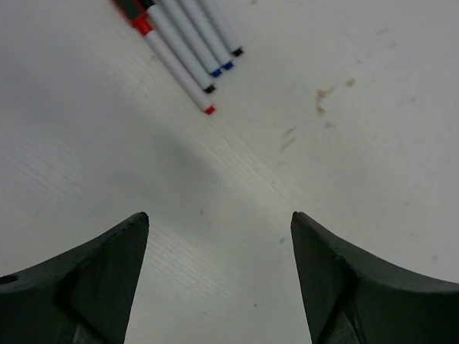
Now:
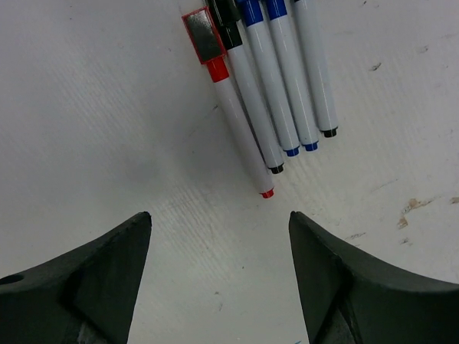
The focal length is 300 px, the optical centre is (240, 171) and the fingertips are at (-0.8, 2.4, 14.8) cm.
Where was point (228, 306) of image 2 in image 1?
[215, 221]
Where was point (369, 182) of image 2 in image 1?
[282, 85]
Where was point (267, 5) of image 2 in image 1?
out of view
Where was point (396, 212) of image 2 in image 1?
[312, 103]
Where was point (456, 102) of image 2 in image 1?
[317, 12]
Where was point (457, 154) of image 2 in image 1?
[334, 48]
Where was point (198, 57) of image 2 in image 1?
[126, 23]
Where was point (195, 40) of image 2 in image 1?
[121, 8]
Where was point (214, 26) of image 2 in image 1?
out of view
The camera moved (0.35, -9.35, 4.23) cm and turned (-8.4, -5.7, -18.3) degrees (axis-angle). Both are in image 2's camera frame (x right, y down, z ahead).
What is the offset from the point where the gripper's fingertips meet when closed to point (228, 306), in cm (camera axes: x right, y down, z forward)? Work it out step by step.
Match in image 1: (215, 221)
Lens distortion: small
Without the rotation = (215, 221) rotated by (8.4, 5.7, 18.3) degrees = (237, 172)
Parallax in y = 172 - 306 = -134 px
Pixels from centre = 172 - 171 = 1 px
Depth = (focal length × move down - pixels from centre × move ahead) / parallax = (300 × (-9.35) - 1 × 4.23) / (-134) = (-2805 - 4.23) / (-134) = -2809.23 / (-134) = 21.0 cm
Right of the camera = (x - centre x) × depth / focal length = (228 - 240) × 21.0 / 300 = -0.8 cm
Down from the camera = (y - centre y) × depth / focal length = (306 - 171) × 21.0 / 300 = 9.4 cm
Offset = (right, down, depth) - fingertips = (-0.8, 9.4, 21.0) - (-0.8, 2.4, 14.8) = (0.0, 7.0, 6.2) cm
Would the fingertips close on that exact spot? no
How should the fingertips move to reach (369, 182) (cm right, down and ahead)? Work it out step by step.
Match in image 1: (282, 85)
Lens distortion: small
Without the rotation = (282, 85) rotated by (8.4, 5.7, 18.3) degrees = (350, 57)
Parallax in y = 57 - 182 = -125 px
Pixels from centre = 57 - 171 = -114 px
Depth = (focal length × move down - pixels from centre × move ahead) / parallax = (300 × (-9.35) - (-114) × 4.23) / (-125) = (-2805 - (-482.22)) / (-125) = -2322.78 / (-125) = 18.6 cm
Right of the camera = (x - centre x) × depth / focal length = (369 - 240) × 18.6 / 300 = 8.0 cm
Down from the camera = (y - centre y) × depth / focal length = (182 - 171) × 18.6 / 300 = 0.7 cm
Offset = (right, down, depth) - fingertips = (8.0, 0.7, 18.6) - (-0.8, 2.4, 14.8) = (8.8, -1.7, 3.8) cm
Would the fingertips close on that exact spot? no
